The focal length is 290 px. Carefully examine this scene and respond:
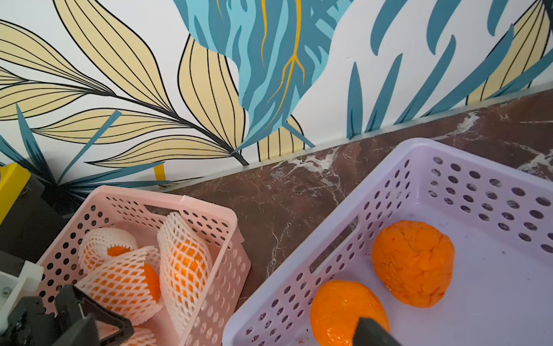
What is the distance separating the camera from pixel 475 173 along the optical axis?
29.6cm

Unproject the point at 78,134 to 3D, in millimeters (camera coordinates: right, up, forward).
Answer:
(-319, 58, 423)

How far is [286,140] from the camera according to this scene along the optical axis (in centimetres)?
47.8

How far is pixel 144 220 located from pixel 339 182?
10.99 inches

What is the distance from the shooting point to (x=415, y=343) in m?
0.280

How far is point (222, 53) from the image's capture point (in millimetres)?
374

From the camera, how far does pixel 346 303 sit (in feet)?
0.877

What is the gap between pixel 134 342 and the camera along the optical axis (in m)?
0.287

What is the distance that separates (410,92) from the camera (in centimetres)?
44.6

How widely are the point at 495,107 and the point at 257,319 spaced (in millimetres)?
390

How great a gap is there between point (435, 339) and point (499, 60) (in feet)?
1.106

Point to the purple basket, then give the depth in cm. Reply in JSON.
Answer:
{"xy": [490, 198], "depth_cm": 29.8}

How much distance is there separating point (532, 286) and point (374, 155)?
0.192 metres

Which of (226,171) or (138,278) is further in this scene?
(226,171)

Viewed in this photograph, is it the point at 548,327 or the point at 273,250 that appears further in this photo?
the point at 273,250

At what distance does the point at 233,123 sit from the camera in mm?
446

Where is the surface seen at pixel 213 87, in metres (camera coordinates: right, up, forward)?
(-0.091, 0.113, 0.403)

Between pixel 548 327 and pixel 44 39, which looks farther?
pixel 44 39
